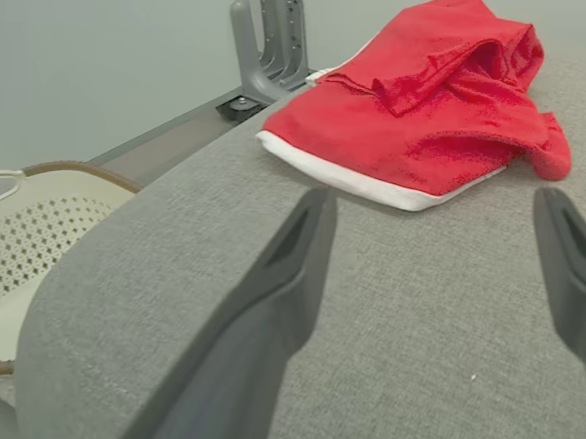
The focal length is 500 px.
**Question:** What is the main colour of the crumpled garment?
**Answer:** The garment is mainly red.

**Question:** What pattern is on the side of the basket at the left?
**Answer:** Rows of small holes

**Question:** Pixel x=23, y=184 further away than the garment seen at x=431, y=101? Yes or no?
**Answer:** yes

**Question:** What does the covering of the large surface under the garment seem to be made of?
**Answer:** Woven fabric

